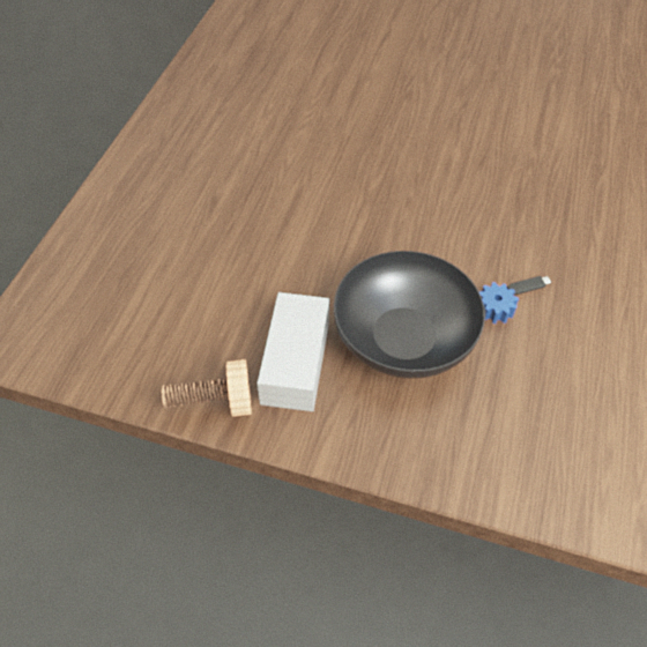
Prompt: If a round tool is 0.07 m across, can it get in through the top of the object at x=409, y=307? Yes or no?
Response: Yes.

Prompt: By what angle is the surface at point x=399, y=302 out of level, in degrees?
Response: 23

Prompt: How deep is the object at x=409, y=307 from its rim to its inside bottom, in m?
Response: 0.04

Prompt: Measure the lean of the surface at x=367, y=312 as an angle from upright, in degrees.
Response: 65

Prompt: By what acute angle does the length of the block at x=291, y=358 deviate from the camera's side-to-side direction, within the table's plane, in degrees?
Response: 82

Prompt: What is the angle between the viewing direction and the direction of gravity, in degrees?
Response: 36

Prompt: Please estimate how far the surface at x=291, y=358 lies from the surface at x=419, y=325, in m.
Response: 0.14

